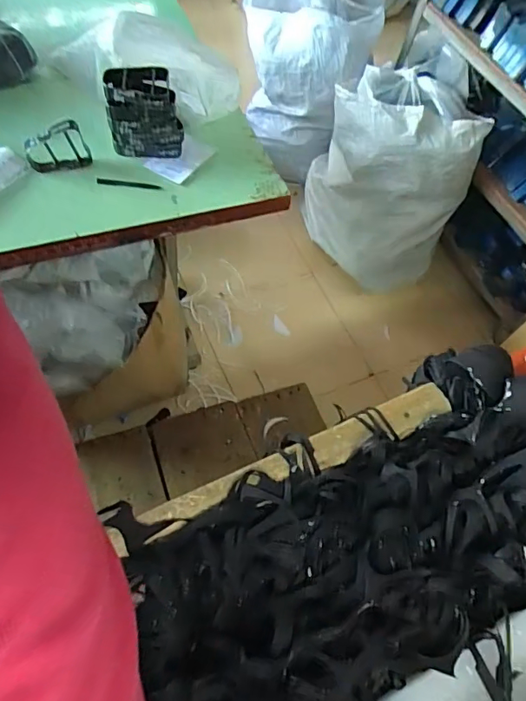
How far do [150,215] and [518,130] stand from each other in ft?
4.694

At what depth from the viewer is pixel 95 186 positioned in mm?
1009

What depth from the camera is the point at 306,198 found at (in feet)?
6.277

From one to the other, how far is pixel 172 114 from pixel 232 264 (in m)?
0.859

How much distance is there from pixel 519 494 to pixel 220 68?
995 mm

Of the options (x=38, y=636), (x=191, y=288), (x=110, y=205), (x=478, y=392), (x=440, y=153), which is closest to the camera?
(x=38, y=636)

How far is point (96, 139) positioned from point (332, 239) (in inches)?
37.92

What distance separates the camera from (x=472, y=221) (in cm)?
189.0

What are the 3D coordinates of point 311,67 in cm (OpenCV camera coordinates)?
(17.0, -99.8, 173.5)

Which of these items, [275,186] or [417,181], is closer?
[275,186]

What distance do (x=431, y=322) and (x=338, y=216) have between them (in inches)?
20.70

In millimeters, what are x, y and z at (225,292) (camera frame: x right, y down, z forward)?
(-139, -213, 1818)

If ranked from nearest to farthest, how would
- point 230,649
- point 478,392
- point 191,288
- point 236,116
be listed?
point 230,649
point 478,392
point 236,116
point 191,288

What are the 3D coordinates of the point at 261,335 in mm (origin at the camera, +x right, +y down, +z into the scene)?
(-5, -55, 1789)

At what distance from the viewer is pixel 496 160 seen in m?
1.773

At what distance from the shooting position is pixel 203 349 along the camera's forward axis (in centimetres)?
172.3

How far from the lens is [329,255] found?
192.3 centimetres

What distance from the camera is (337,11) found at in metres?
1.623

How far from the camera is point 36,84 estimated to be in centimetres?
109.9

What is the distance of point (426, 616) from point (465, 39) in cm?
179.5

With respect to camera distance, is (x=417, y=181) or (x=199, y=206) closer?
(x=199, y=206)

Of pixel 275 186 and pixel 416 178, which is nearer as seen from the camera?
pixel 275 186

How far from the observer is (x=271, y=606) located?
16.18 inches
